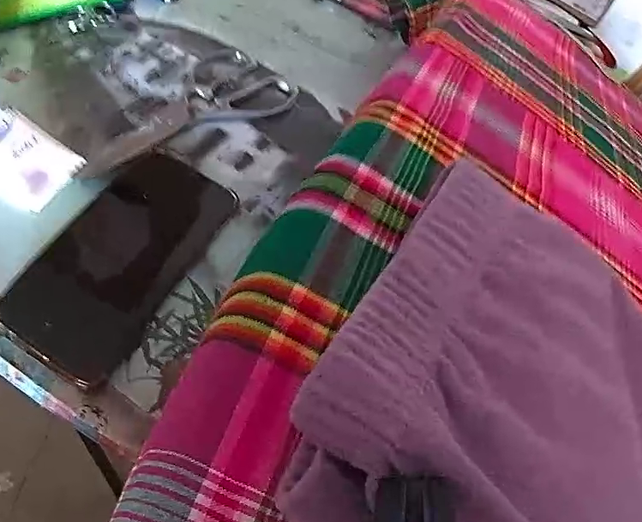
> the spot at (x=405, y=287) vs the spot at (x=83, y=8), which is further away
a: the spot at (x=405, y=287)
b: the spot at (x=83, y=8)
b
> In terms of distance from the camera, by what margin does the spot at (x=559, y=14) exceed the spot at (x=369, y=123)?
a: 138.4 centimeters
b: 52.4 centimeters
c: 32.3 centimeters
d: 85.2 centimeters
d
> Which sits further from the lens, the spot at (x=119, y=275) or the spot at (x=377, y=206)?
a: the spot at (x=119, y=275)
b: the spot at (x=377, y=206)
a
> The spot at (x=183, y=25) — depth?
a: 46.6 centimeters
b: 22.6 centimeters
a
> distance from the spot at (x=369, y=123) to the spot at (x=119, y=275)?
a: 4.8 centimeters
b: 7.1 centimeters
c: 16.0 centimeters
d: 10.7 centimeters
c
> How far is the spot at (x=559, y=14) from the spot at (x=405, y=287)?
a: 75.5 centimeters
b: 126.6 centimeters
b
